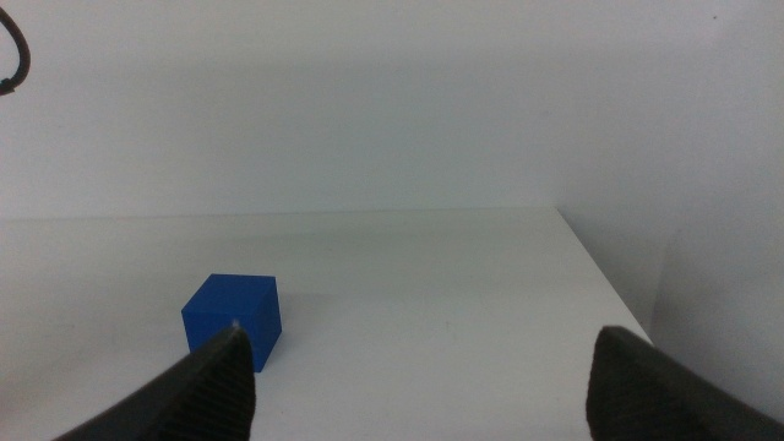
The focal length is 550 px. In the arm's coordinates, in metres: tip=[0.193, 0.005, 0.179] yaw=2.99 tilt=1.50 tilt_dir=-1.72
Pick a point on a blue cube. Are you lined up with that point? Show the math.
Blue cube: at (234, 315)
Where the gripper would land if it went straight down: below the picture
Offset right in the picture ~ -0.113 m
Offset up in the picture ~ 0.223 m
Picture right, in the arm's axes = (cos(yaw), sin(yaw)) = (cos(2.99), sin(2.99)) = (-0.989, 0.151)
Picture up, in the arm's axes = (-sin(yaw), cos(yaw)) = (-0.151, -0.989)
Move = offset right * picture right + offset up * picture up = -0.113 * (-0.989, 0.151) + 0.223 * (-0.151, -0.989) = (0.078, -0.238) m
Target = tip + move = (0.193, 0.005) + (0.078, -0.238) = (0.271, -0.233) m
Length of the move = sqrt(0.078**2 + (-0.238)**2) = 0.250 m
Lined up (within 0.02 m)? 0.250 >= 0.02, so no
